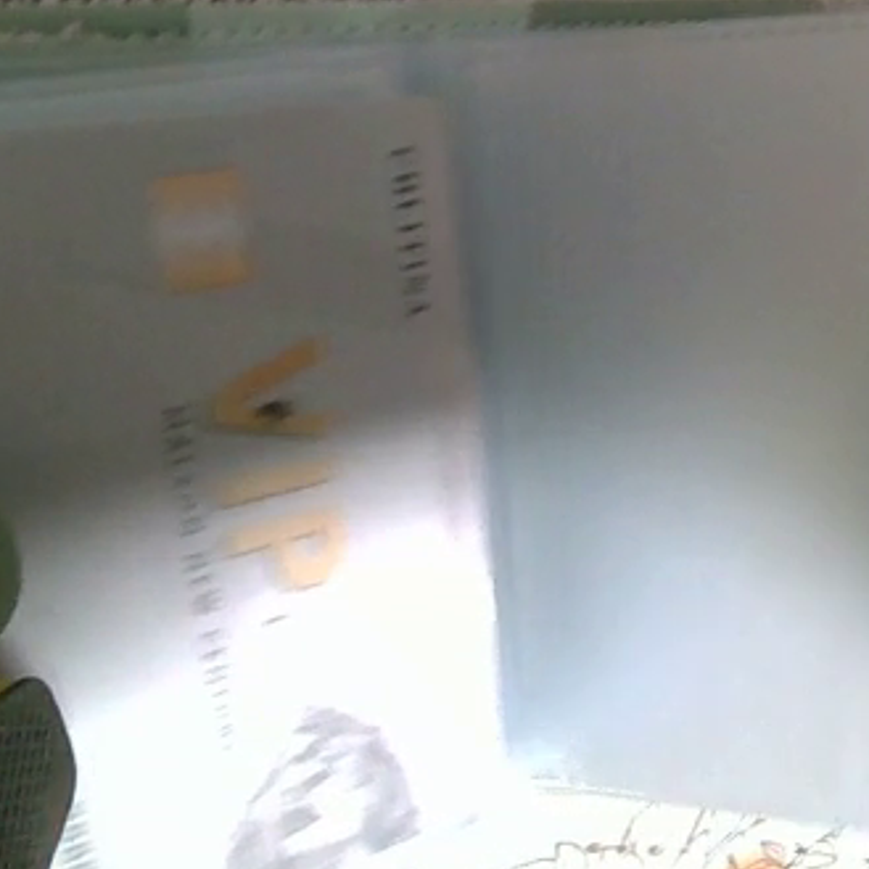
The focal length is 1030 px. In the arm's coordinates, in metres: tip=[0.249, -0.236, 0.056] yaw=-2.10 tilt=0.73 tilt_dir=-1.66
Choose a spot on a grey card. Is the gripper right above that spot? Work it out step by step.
Grey card: at (257, 479)
Where the gripper would land: (370, 613)
Gap right in the picture ~ -0.013 m
Gap up in the picture ~ 0.018 m
Picture right, in the arm's axes = (cos(yaw), sin(yaw)) = (cos(-2.10), sin(-2.10)) = (-0.505, -0.863)
Picture up, in the arm's axes = (-sin(yaw), cos(yaw)) = (0.863, -0.505)
Move = gap right * picture right + gap up * picture up = -0.013 * (-0.505, -0.863) + 0.018 * (0.863, -0.505) = (0.022, 0.002) m
New position = tip + move = (0.249, -0.236) + (0.022, 0.002) = (0.271, -0.234) m
Distance to move = sqrt(0.022**2 + 0.002**2) = 0.022 m
Lined up (within 0.02 m)? 0.022 >= 0.02, so no
